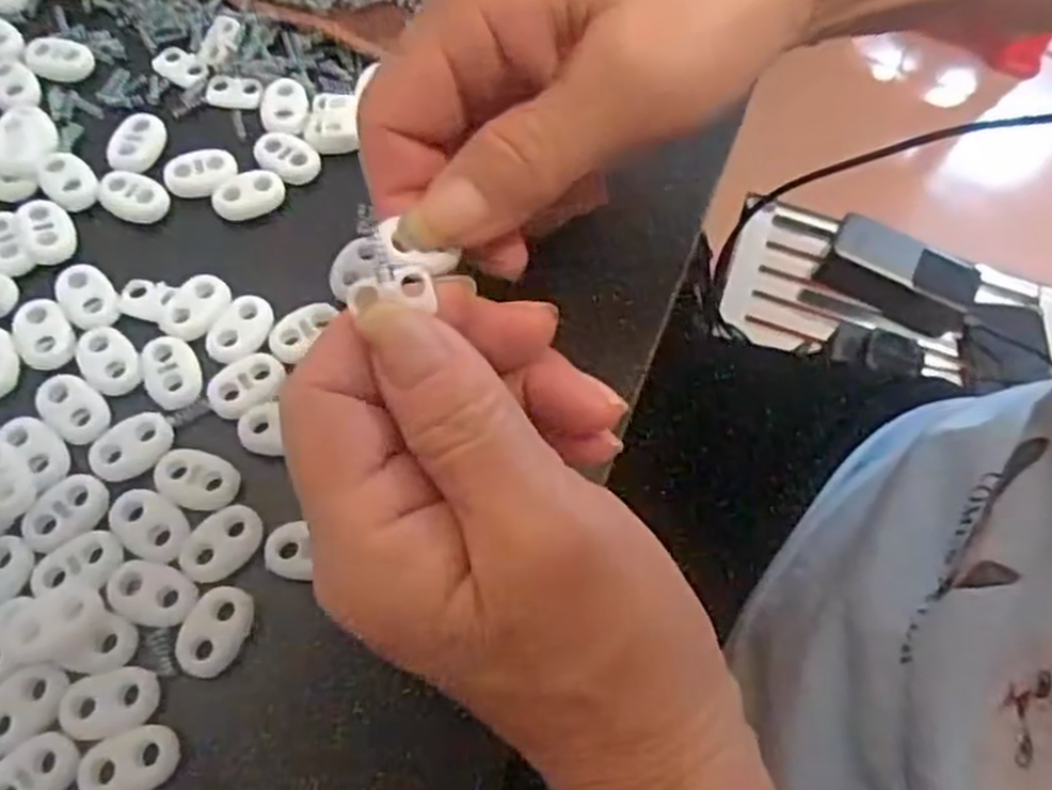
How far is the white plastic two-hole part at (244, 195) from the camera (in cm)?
26.9
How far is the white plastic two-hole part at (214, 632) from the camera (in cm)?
21.0
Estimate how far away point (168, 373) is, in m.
0.24
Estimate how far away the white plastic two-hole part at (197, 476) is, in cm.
22.6
